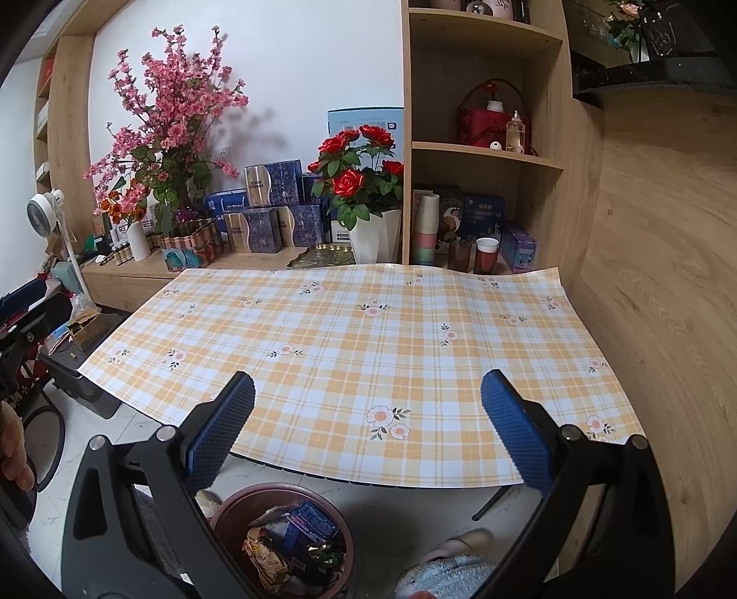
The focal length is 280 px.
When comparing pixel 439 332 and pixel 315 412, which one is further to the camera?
pixel 439 332

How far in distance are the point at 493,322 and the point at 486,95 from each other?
752 millimetres

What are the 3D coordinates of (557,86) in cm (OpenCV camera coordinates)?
(50.4, -56.0, 47.2)

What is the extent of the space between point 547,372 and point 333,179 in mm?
645

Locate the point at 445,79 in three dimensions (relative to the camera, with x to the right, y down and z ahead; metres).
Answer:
(0.262, -0.740, 0.741)

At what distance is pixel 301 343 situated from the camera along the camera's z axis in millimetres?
530

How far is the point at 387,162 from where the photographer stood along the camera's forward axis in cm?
69.1

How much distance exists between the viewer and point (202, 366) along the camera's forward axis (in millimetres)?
467

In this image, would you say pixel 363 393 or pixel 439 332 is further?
pixel 439 332

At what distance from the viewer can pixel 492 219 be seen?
3.034 feet

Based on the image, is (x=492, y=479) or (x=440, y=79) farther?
(x=440, y=79)

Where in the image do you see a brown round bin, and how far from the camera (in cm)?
[231, 516], 36.0 cm

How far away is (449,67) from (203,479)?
111.2cm

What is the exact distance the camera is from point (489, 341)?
1.718 ft

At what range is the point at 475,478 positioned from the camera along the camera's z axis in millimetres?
290

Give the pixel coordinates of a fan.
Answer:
(44,217)

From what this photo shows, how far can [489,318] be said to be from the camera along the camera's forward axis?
1.928 feet

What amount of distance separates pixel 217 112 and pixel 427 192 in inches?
33.80

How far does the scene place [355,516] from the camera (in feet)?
2.018

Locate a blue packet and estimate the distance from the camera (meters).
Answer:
(311, 525), 0.374 meters
